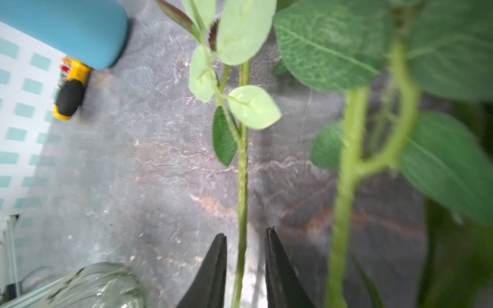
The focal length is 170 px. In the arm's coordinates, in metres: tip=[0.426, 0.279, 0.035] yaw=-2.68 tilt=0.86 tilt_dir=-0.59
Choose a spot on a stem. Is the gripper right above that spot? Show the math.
Stem: pixel (357, 96)
Going straight down, the gripper lands at: (257, 240)
Offset right in the picture ≈ 0.059 m
Offset up in the picture ≈ 0.056 m
Picture right, in the arm's axes = (cos(yaw), sin(yaw)) = (cos(-2.68), sin(-2.68)) = (-0.895, -0.445)
Picture up, in the arm's axes = (-sin(yaw), cos(yaw)) = (0.445, -0.895)
Move = offset right * picture right + offset up * picture up = 0.059 * (-0.895, -0.445) + 0.056 * (0.445, -0.895) = (-0.028, -0.076) m
Goal = tip + move = (0.426, 0.279) + (-0.028, -0.076) = (0.398, 0.203) m
Length of the move = sqrt((-0.028)^2 + (-0.076)^2) = 0.081 m
Lined up (within 0.02 m)? 0.081 >= 0.02, so no
